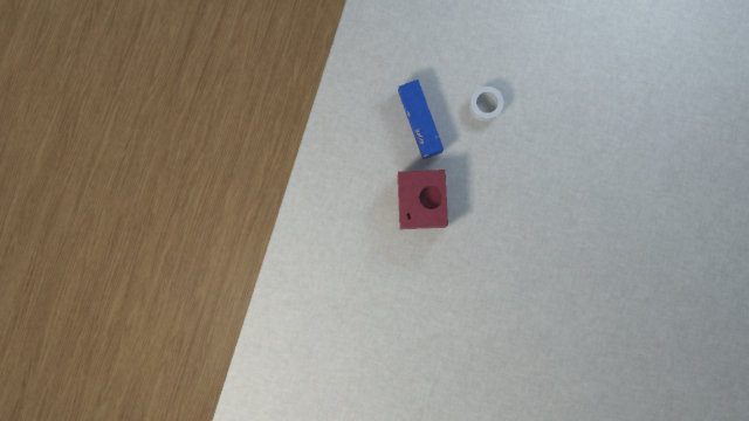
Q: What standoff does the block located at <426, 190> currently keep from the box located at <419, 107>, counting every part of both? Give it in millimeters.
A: 22
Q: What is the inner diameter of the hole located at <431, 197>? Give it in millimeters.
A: 33
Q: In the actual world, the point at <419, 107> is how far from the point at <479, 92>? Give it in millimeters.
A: 92
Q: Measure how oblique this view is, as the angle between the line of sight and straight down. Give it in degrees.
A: 5
